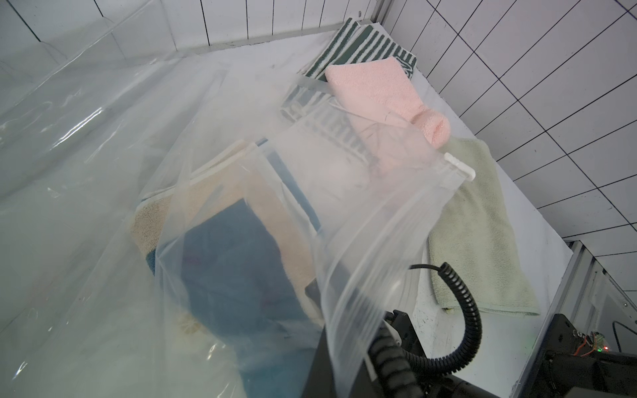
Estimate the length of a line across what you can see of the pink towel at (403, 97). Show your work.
Physical span ≈ 22.2 cm
Opposite edges: (340, 64), (447, 120)
Span in the image = √((447 - 340)² + (120 - 64)²) = 121 px
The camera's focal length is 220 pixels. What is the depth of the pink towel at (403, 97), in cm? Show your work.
Depth = focal length × physical span / span in the image = 220 × 22.2 / 121 = 40.4 cm
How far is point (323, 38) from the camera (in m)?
0.491
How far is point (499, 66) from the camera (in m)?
0.463
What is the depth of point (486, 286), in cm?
36.1
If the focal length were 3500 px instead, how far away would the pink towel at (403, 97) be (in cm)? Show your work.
Depth = focal length × physical span / span in the image = 3500 × 22.2 / 121 = 642.1 cm
